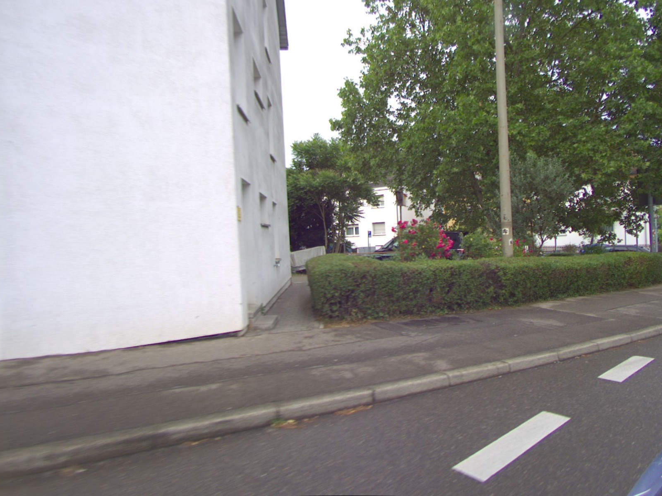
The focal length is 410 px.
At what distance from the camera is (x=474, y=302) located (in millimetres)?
8708

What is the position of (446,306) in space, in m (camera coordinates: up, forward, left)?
(-1.15, 8.36, -2.37)

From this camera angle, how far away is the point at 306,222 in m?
29.8

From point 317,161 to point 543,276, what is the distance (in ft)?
70.4

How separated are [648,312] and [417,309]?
4.76 metres

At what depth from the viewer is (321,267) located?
7225 mm

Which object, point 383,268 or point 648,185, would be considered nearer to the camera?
point 383,268

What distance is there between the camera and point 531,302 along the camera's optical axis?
955cm

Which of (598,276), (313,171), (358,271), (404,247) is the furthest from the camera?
(313,171)

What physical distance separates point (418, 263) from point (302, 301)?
3688 millimetres

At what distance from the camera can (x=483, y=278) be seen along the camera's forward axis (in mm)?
8556

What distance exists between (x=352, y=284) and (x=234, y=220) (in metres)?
2.26

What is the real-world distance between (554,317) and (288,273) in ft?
27.5

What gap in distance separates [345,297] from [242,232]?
2252 millimetres

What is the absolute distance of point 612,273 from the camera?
11416mm

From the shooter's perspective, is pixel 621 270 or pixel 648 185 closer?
pixel 621 270

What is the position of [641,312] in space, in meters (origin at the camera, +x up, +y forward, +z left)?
(-1.28, 8.21, -6.39)

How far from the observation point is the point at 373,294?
24.6 ft

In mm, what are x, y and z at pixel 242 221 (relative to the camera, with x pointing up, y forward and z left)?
(413, 6741, 1438)

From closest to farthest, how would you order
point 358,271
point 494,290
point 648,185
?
point 358,271 → point 494,290 → point 648,185

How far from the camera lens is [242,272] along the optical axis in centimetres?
769

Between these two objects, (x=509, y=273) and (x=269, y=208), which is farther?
(x=269, y=208)

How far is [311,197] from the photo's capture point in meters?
30.3
